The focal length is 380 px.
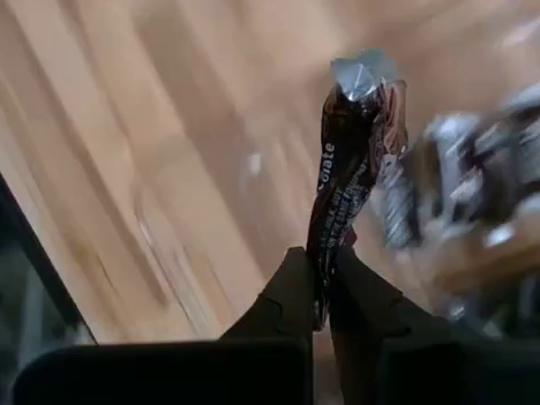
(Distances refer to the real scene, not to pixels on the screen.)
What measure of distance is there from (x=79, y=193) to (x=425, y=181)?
0.286 meters

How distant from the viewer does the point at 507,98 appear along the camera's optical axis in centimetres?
23.0

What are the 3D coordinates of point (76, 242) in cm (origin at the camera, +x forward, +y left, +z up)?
(34.7, 17.4, -3.7)

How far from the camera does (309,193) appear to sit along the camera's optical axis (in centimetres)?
27.8

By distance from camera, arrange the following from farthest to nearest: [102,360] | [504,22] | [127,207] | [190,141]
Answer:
1. [127,207]
2. [190,141]
3. [504,22]
4. [102,360]

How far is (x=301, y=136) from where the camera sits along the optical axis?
27.2cm

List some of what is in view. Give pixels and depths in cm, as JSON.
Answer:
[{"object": "dark mini bar", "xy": [355, 143], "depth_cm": 9.1}]

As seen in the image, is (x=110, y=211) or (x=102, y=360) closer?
(x=102, y=360)

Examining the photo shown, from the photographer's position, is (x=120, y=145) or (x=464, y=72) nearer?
(x=464, y=72)

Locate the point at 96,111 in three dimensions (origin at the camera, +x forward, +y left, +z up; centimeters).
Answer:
(31.5, 14.3, 7.5)

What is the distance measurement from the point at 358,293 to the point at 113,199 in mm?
295

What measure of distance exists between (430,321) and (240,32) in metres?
0.255

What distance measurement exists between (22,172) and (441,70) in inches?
14.12

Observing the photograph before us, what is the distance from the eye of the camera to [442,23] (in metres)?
0.232

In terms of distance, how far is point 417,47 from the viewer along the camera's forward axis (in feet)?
0.784

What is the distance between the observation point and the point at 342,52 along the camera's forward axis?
253 millimetres

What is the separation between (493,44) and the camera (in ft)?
0.743

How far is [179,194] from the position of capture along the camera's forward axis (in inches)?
12.15
